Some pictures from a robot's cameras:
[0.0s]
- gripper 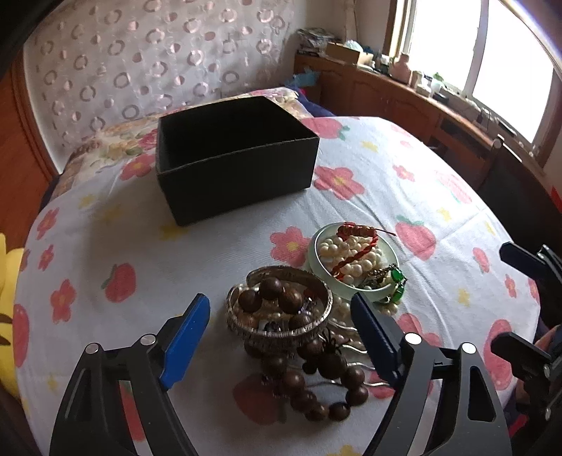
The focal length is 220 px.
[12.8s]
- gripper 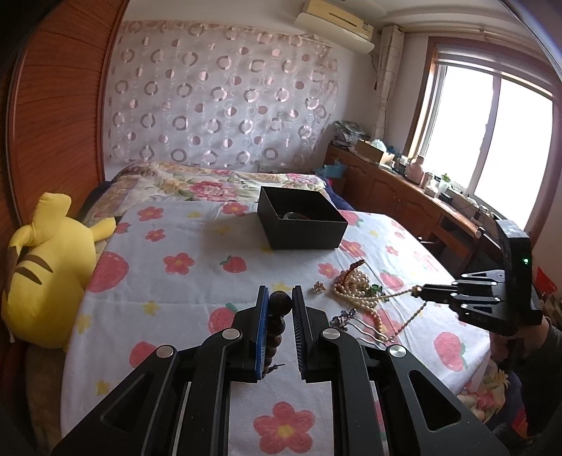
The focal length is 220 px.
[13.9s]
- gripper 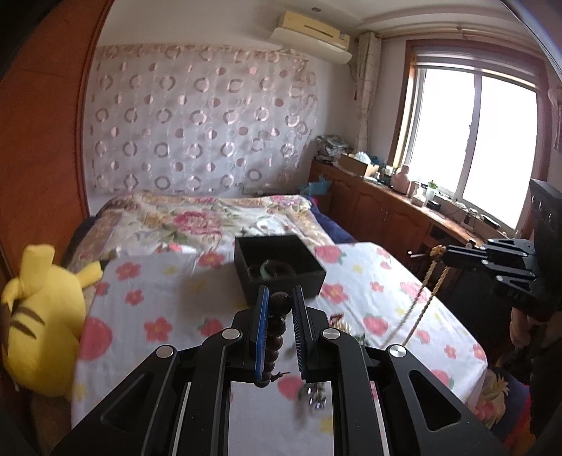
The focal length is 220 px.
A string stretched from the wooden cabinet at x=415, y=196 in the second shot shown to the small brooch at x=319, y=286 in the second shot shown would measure 1.454 metres.
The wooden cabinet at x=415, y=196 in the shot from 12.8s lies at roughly 1.342 metres from the camera.
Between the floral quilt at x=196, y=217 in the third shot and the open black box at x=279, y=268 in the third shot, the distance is 0.893 metres.
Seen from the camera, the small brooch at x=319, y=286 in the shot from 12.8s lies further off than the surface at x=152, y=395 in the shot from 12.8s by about 0.245 metres.
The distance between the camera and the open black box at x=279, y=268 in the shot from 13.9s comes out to 0.397 metres.
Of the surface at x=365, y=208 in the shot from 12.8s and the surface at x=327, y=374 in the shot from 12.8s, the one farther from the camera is the surface at x=365, y=208 in the shot from 12.8s.
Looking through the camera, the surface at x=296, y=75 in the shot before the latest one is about 1.683 metres away.
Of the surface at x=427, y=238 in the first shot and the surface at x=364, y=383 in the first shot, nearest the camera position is the surface at x=364, y=383 in the first shot.
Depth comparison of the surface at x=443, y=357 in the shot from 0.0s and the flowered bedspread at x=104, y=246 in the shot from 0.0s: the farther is the flowered bedspread at x=104, y=246 in the shot from 0.0s.
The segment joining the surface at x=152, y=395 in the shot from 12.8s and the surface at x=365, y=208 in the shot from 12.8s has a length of 1.987 metres.
